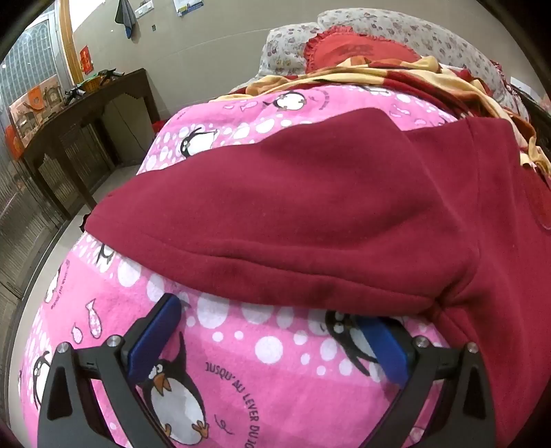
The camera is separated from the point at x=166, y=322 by 9 centimetres.
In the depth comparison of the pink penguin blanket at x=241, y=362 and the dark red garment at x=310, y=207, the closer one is the pink penguin blanket.
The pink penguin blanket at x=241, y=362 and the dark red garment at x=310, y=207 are 8 centimetres apart.
